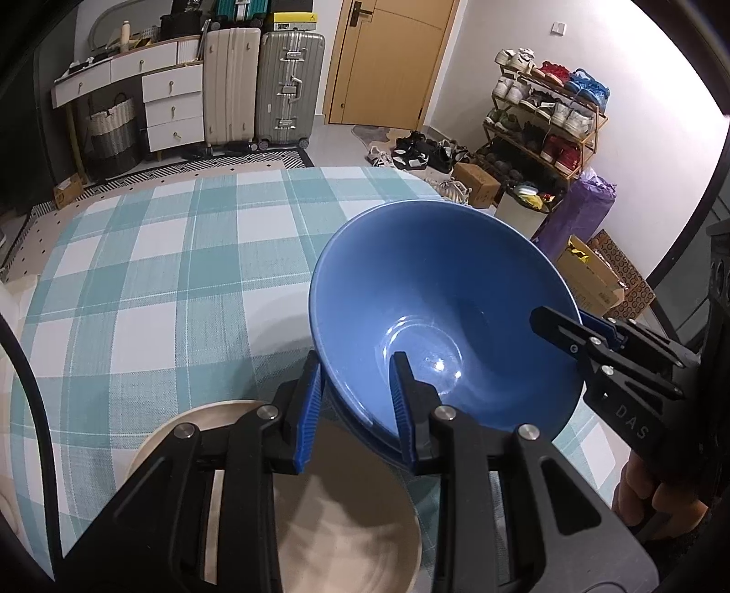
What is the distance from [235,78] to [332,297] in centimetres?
190.3

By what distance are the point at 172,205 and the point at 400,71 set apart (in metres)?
2.815

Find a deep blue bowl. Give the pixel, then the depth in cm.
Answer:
(438, 292), 22.2 cm

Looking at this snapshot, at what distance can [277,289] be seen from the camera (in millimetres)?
334

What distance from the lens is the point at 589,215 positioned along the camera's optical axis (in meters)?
1.182

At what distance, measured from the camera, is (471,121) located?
2237 mm

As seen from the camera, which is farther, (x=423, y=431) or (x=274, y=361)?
(x=274, y=361)

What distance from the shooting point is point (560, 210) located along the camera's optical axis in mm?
1310

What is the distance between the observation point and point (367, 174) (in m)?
0.578

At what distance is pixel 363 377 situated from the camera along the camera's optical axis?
0.523 ft

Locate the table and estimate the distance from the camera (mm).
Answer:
(174, 256), 332 mm

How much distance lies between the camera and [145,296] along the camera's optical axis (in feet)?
0.918

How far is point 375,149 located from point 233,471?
7.082 ft

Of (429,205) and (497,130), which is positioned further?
(497,130)

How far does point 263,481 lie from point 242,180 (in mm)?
538

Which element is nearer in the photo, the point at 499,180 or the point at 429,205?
the point at 429,205

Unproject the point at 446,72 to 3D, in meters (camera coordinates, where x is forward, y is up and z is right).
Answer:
(2.339, 2.380, 0.986)

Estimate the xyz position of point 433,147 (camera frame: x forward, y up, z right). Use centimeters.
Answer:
(202.3, 111.8, 61.3)

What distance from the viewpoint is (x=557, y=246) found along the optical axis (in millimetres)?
1353

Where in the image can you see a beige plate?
(347,525)
